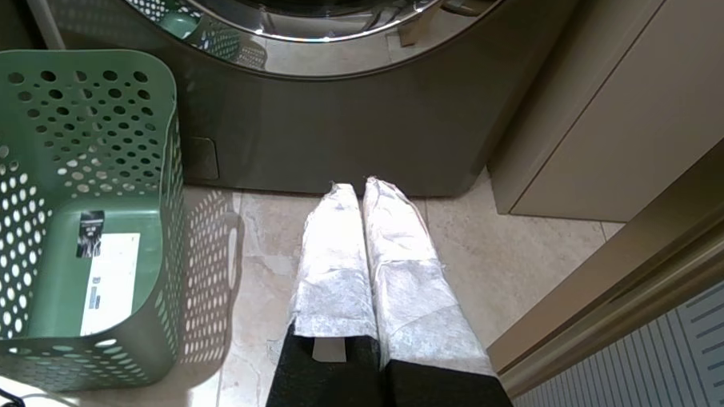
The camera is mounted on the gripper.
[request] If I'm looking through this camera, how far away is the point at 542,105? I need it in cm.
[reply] 80.7 cm
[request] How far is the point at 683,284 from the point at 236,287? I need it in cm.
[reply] 62.2 cm
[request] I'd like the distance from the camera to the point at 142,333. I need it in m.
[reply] 0.527 m
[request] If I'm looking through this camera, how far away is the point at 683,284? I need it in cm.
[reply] 35.2 cm
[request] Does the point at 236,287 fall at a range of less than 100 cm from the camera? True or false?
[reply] true
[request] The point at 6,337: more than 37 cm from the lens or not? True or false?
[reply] true
